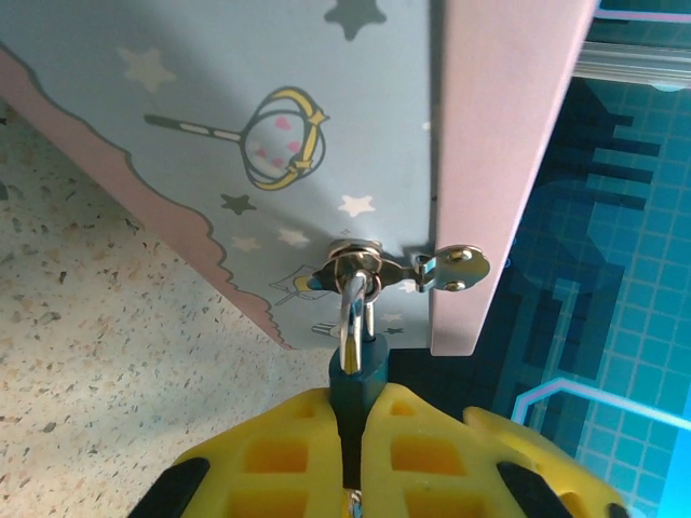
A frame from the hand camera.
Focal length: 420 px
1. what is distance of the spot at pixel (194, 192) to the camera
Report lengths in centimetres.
Approximately 7.3 centimetres.
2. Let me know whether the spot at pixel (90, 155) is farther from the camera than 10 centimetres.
No
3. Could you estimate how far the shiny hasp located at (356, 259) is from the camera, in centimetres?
Close to 8.3 centimetres.
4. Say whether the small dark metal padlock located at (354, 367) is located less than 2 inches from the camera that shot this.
No
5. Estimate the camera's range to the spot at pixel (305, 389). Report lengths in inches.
13.1 inches from the camera.
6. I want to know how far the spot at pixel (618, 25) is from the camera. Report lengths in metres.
Maybe 0.599 metres.
